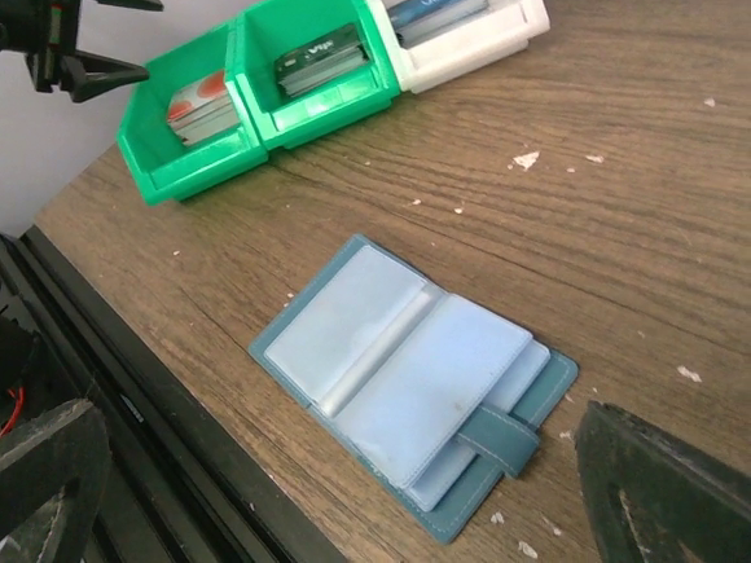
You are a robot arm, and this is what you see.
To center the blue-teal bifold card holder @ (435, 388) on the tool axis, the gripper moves 4.6 cm right and 9.2 cm down.
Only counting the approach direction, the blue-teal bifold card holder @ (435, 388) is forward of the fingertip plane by 12.2 cm.
